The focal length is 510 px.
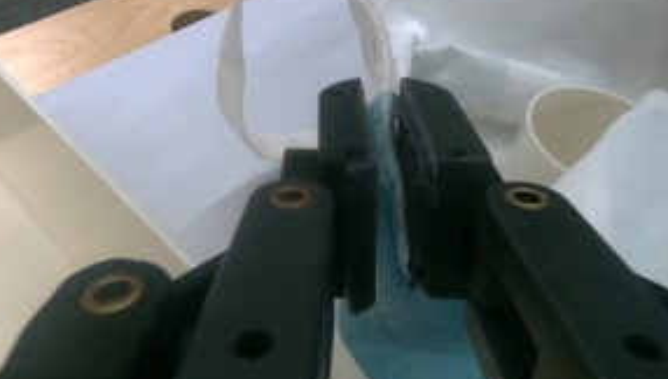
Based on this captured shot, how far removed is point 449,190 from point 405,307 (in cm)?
3.3

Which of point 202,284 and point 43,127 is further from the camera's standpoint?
point 43,127

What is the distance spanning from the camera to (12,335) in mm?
239

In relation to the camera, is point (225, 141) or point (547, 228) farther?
point (225, 141)

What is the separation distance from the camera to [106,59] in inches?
15.20

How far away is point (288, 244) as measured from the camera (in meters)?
0.070

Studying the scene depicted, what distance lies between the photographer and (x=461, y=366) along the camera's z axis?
0.113m

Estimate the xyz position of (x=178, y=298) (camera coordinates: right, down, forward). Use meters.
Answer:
(-0.021, 0.015, 0.069)

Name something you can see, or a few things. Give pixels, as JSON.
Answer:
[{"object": "cream cup", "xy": [573, 125]}]

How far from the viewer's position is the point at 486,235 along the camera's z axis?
79 mm

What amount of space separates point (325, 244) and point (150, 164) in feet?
0.875

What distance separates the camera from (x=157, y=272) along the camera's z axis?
6.8 cm

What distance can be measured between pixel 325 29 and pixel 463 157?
14.24 inches

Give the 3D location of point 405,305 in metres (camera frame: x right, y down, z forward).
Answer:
(0.015, 0.024, 0.107)

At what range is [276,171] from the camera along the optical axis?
324 mm

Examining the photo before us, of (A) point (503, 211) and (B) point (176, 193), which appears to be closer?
(A) point (503, 211)

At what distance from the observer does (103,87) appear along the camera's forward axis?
34.5 cm
